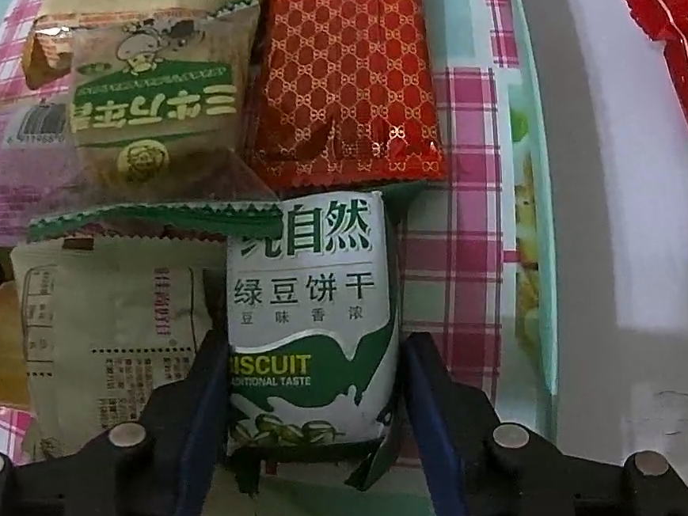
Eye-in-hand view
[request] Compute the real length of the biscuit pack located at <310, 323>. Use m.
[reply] close to 0.060 metres
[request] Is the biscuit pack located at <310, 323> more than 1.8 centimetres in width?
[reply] yep
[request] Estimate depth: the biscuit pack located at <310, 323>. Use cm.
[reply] Its depth is about 10.9 centimetres.
